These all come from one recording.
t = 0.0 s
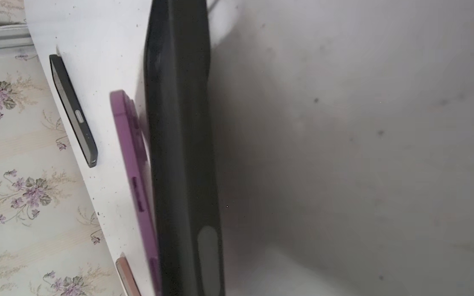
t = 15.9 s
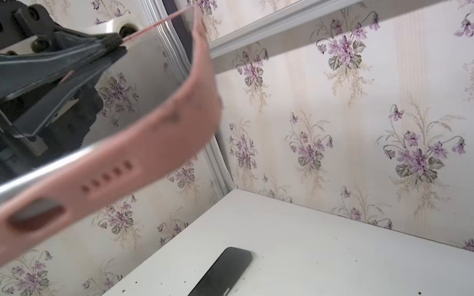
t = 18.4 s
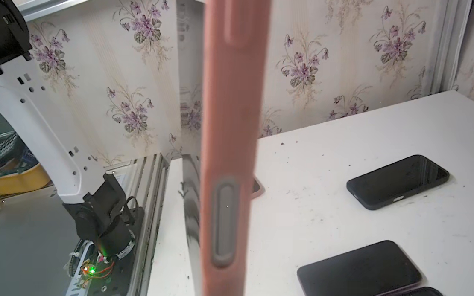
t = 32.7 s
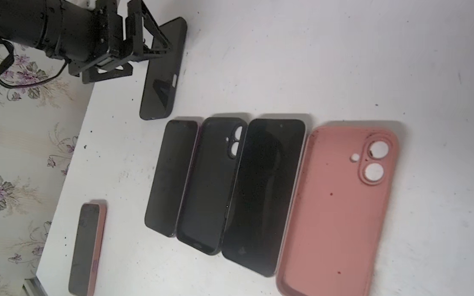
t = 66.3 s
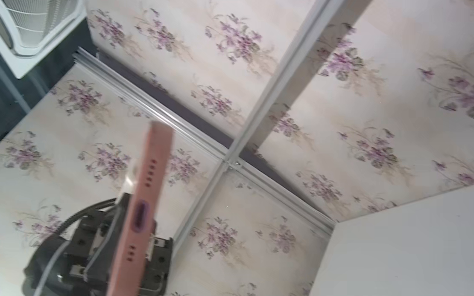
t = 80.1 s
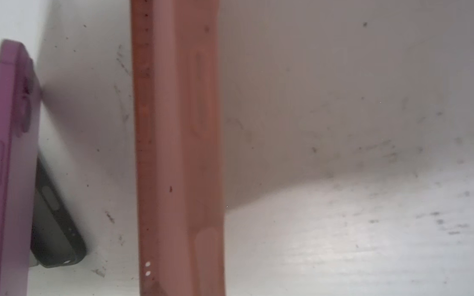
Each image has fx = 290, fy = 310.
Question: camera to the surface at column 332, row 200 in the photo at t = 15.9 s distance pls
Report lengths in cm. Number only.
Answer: 64.4

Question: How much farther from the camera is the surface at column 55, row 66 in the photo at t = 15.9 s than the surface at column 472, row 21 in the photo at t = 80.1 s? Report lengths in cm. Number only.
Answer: 6.6

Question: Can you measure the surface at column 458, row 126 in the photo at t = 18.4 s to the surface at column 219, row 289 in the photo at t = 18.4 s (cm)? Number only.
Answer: 71.6

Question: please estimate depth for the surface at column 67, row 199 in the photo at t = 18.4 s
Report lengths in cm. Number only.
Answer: 42.0

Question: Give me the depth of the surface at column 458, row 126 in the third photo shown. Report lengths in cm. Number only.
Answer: 61.9

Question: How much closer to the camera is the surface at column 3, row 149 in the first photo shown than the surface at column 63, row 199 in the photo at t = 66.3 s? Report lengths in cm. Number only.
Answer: 13.2

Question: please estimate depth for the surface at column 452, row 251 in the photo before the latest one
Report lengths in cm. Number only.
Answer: 48.1

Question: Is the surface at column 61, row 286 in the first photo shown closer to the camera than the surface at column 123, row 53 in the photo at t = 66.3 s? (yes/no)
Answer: yes

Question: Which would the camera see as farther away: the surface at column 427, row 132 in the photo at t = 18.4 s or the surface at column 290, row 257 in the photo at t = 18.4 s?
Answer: surface at column 427, row 132 in the photo at t = 18.4 s

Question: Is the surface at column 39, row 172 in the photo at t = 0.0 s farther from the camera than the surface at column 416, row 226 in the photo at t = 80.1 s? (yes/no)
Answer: yes

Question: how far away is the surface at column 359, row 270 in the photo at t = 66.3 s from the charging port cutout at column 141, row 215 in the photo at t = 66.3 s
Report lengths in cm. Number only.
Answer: 67.3

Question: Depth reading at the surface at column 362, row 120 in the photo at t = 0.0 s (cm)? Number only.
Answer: 7.7

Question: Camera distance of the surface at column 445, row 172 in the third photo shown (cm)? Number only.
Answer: 51.2

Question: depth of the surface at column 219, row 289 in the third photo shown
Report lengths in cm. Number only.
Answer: 6.3

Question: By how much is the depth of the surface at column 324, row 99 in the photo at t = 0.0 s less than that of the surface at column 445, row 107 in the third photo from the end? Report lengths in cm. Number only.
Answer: 14.8

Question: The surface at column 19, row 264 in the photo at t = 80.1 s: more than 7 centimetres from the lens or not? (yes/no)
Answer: yes

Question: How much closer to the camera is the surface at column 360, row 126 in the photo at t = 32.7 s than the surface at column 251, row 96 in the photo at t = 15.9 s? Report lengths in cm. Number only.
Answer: 48.0

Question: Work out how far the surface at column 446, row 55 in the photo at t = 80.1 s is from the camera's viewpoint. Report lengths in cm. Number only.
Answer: 9.4

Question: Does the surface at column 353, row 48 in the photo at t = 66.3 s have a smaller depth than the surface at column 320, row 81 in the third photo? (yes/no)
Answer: yes

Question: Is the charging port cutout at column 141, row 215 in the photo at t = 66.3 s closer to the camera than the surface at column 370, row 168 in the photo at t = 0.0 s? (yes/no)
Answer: no

